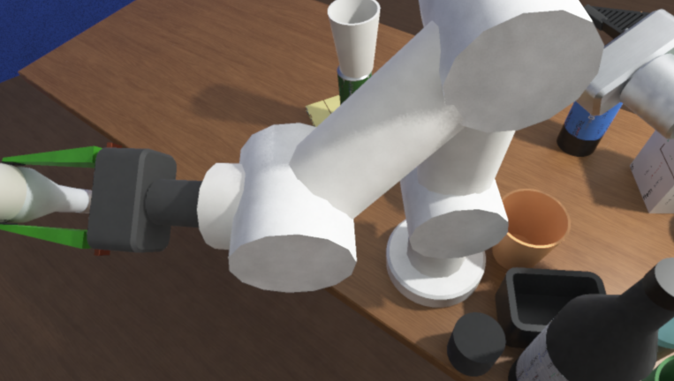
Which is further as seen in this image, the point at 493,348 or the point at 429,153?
the point at 493,348

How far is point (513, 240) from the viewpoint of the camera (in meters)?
0.54

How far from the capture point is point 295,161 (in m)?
0.34

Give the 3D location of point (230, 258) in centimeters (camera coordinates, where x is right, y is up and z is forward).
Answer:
(-8.1, -5.2, 33.6)

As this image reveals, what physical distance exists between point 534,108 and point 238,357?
47.33 inches

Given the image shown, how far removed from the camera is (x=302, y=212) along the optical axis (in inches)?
12.70

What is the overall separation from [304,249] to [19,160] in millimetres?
324

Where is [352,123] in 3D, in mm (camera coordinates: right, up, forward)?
(11, 50, 325)

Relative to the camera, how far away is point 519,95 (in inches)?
11.95

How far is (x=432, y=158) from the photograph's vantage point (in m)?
0.41

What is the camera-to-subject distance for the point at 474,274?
1.890 feet

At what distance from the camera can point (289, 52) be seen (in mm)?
941

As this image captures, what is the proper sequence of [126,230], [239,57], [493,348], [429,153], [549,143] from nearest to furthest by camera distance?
1. [429,153]
2. [126,230]
3. [493,348]
4. [549,143]
5. [239,57]

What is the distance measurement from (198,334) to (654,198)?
120.6 cm

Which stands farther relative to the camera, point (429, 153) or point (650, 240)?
point (650, 240)

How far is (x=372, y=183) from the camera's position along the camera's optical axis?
0.34m

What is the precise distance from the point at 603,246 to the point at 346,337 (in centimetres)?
84.3
